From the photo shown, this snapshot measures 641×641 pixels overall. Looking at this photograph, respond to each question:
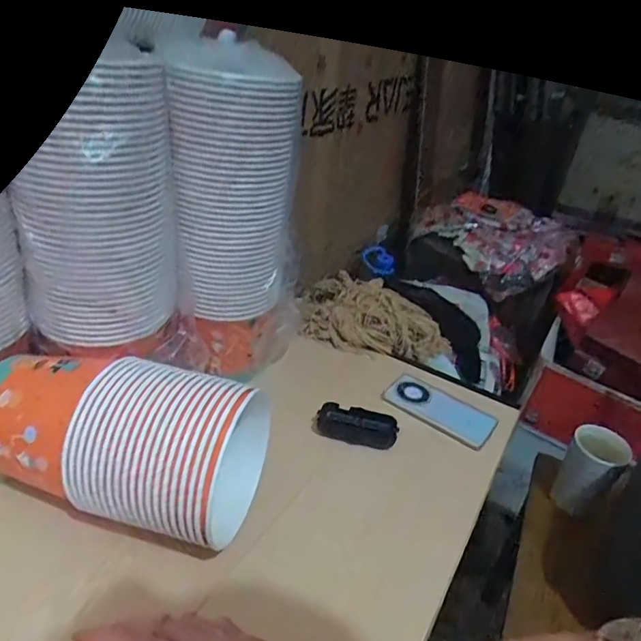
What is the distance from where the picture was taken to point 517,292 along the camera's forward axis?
1.612 meters

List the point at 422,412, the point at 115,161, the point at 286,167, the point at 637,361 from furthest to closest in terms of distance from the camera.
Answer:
the point at 637,361, the point at 422,412, the point at 286,167, the point at 115,161

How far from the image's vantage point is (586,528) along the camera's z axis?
0.815 meters

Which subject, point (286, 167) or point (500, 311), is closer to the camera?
point (286, 167)

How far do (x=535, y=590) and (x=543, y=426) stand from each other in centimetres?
62.0

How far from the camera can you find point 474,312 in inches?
49.90

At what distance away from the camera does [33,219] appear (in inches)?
20.14

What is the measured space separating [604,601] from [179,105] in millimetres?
917

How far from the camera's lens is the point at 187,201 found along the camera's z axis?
0.598 m

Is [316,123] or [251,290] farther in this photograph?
[316,123]

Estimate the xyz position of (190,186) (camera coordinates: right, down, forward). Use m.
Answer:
(-0.152, -0.157, 0.589)

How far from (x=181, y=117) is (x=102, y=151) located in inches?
4.25

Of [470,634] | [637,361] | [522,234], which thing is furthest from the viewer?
[522,234]

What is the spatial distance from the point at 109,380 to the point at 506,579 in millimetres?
1049

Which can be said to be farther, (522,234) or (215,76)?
(522,234)

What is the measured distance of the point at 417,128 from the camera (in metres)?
1.383

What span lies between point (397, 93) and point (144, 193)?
0.975 m

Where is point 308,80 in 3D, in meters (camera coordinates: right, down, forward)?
(-0.025, -0.510, 1.071)

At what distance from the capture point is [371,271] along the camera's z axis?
5.294 ft

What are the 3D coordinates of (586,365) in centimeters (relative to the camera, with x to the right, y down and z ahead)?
(71.7, 12.1, 136.0)

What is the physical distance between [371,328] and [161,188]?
44.3 cm

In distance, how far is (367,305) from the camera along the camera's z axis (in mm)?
914

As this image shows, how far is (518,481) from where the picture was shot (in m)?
1.396
